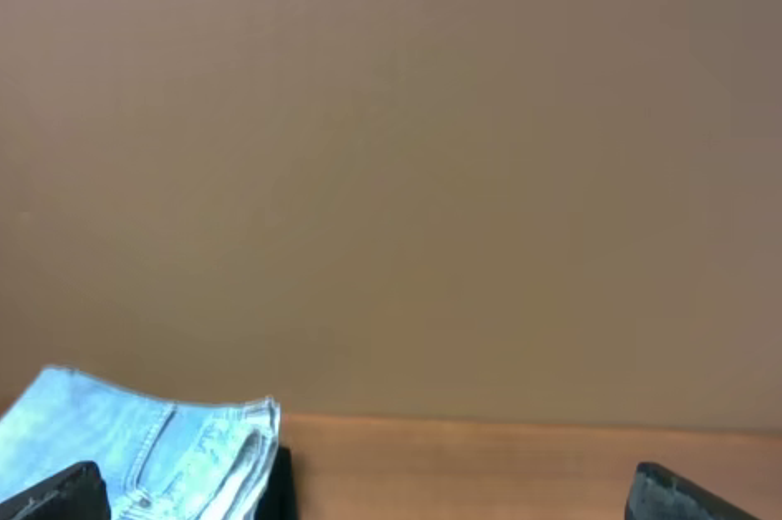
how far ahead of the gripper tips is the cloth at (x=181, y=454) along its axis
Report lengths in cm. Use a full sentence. Measured along the approach axis, the fingertips are short of the cloth at (x=181, y=454) by 28.4 centimeters.
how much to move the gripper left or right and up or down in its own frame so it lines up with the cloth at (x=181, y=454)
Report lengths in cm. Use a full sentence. Aligning the claw with the cloth at (x=181, y=454) in the gripper frame takes 16.4 centimeters left and 25.1 centimeters down.
